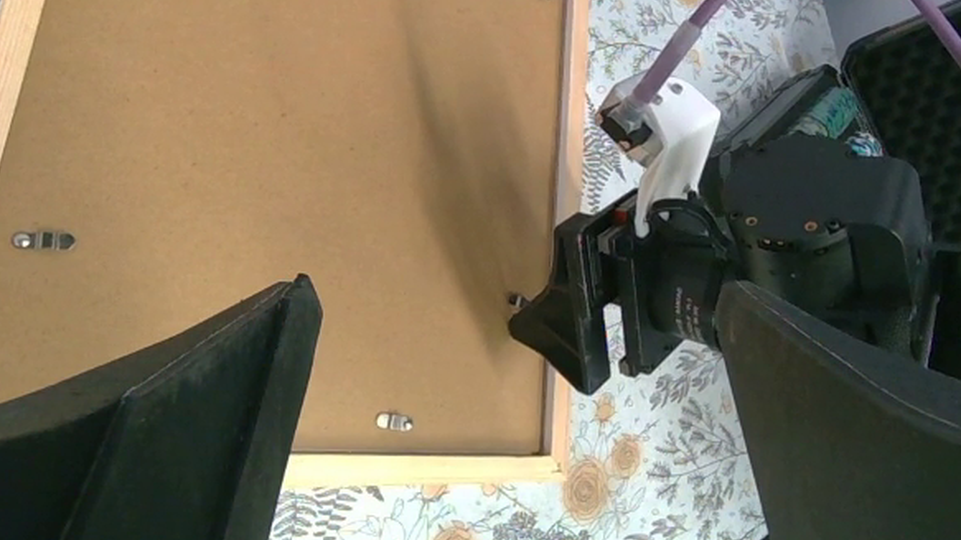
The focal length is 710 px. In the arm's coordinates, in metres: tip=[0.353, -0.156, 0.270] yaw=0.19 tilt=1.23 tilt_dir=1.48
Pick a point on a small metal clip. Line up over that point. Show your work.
Small metal clip: at (30, 241)
Where the gripper would land: (206, 346)
Offset right in the picture ≈ -0.078 m
Offset up in the picture ≈ 0.043 m
Picture right, in the arm's axes = (cos(yaw), sin(yaw)) = (cos(0.19), sin(0.19)) = (0.982, 0.189)
Picture up, in the arm's axes = (-sin(yaw), cos(yaw)) = (-0.189, 0.982)
Move = offset right × picture right + offset up × picture up = -0.078 × (0.982, 0.189) + 0.043 × (-0.189, 0.982) = (-0.085, 0.027) m
Target = tip + move = (0.353, -0.156) + (-0.085, 0.027) = (0.268, -0.129) m
Length of the move = √((-0.085)² + 0.027²) = 0.089 m
Lined up before moving (within 0.02 m)? 0.089 ≥ 0.02, so no
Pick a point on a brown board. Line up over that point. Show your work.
Brown board: at (297, 101)
Where the gripper would land: (206, 346)
Offset right in the picture ≈ 0.033 m
Offset up in the picture ≈ 0.136 m
Picture right, in the arm's axes = (cos(yaw), sin(yaw)) = (cos(0.19), sin(0.19)) = (0.982, 0.189)
Picture up, in the arm's axes = (-sin(yaw), cos(yaw)) = (-0.189, 0.982)
Move = offset right × picture right + offset up × picture up = 0.033 × (0.982, 0.189) + 0.136 × (-0.189, 0.982) = (0.007, 0.140) m
Target = tip + move = (0.353, -0.156) + (0.007, 0.140) = (0.360, -0.016) m
Length of the move = √(0.007² + 0.140²) = 0.140 m
Lined up before moving (within 0.02 m)? 0.140 ≥ 0.02, so no
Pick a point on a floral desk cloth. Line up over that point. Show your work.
Floral desk cloth: at (651, 514)
Where the gripper would land: (206, 346)
Offset right in the picture ≈ 0.312 m
Offset up in the picture ≈ -0.107 m
Picture right, in the arm's axes = (cos(yaw), sin(yaw)) = (cos(0.19), sin(0.19)) = (0.982, 0.189)
Picture up, in the arm's axes = (-sin(yaw), cos(yaw)) = (-0.189, 0.982)
Move = offset right × picture right + offset up × picture up = 0.312 × (0.982, 0.189) + (-0.107) × (-0.189, 0.982) = (0.327, -0.046) m
Target = tip + move = (0.353, -0.156) + (0.327, -0.046) = (0.680, -0.202) m
Length of the move = √(0.327² + (-0.046)²) = 0.330 m
Lined up before moving (within 0.02 m)? 0.330 ≥ 0.02, so no
